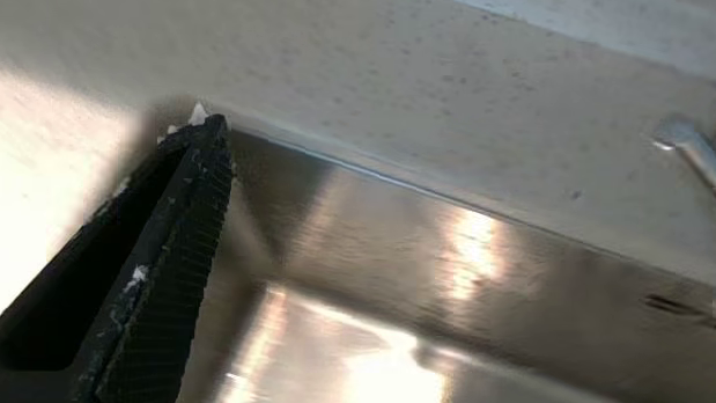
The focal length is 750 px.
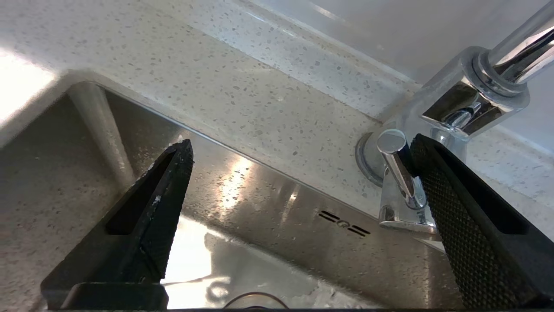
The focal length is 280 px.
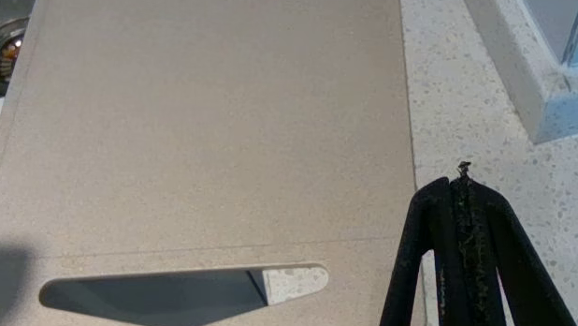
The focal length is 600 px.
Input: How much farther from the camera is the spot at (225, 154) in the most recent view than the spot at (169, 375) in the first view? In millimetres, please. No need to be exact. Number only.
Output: 255
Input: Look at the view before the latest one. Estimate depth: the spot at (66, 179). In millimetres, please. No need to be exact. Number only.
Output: 258
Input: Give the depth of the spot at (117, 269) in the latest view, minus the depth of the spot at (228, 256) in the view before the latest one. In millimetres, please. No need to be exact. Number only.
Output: -66
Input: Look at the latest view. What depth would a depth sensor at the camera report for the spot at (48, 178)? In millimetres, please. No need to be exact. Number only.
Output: 366
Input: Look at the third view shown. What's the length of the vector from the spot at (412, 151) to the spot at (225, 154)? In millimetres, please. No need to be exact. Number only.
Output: 105
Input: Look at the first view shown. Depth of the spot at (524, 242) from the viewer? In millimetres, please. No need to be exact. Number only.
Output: 336
